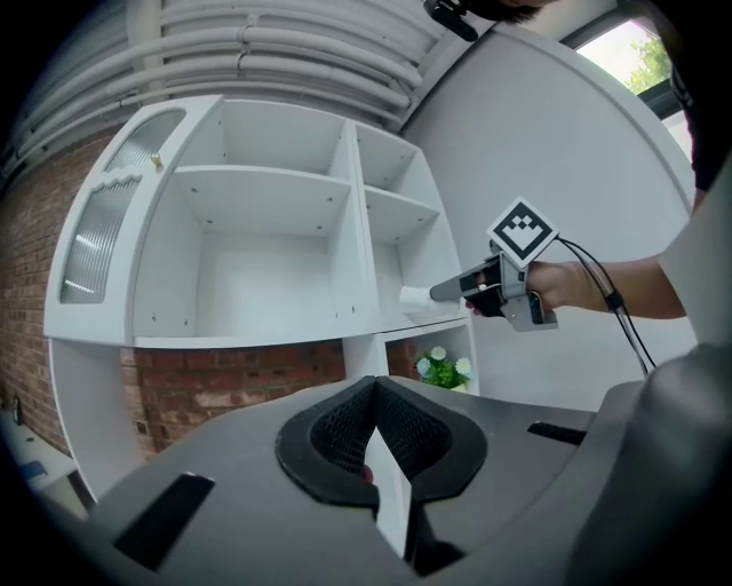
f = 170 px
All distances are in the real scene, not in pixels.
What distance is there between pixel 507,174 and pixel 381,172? roughly 0.551 m
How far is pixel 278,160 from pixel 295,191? roughly 0.355 m
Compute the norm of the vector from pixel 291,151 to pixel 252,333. roughly 0.617 m
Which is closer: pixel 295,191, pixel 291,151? pixel 295,191
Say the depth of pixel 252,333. roughly 0.404 m
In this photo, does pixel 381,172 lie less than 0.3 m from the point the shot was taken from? no
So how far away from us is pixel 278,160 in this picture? roughly 0.505 m
